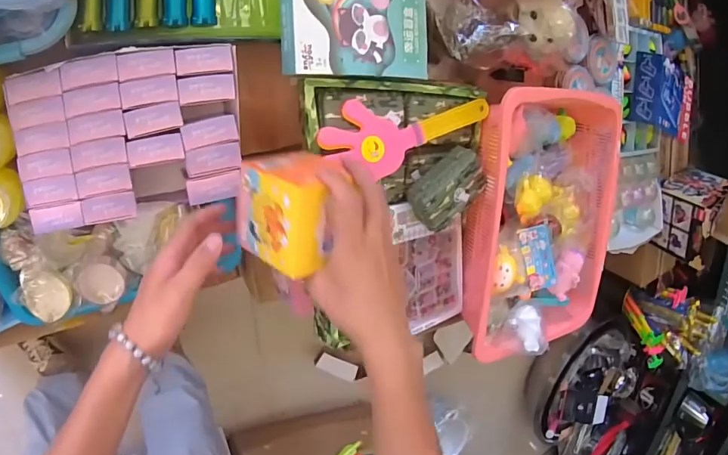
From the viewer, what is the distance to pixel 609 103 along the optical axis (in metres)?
0.699

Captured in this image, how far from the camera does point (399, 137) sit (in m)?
0.597

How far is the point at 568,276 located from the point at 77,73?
794 millimetres

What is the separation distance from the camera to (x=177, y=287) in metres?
0.377

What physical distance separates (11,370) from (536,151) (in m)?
1.192

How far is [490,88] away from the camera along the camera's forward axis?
72.7 centimetres

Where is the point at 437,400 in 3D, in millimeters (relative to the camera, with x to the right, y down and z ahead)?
(263, 554, 1452)

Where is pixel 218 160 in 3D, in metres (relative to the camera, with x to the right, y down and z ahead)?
(-0.167, -0.080, 0.524)

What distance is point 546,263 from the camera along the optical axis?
0.750 metres

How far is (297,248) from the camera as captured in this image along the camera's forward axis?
425mm

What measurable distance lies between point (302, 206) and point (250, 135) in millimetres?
258

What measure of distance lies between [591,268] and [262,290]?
0.656 metres

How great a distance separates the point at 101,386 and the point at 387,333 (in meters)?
0.256

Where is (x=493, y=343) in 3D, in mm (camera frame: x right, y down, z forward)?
(226, 188, 755)

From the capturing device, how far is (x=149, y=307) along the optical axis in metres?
0.369

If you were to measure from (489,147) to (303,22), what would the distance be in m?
0.325

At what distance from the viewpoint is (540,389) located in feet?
5.777

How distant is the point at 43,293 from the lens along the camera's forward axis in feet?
2.097
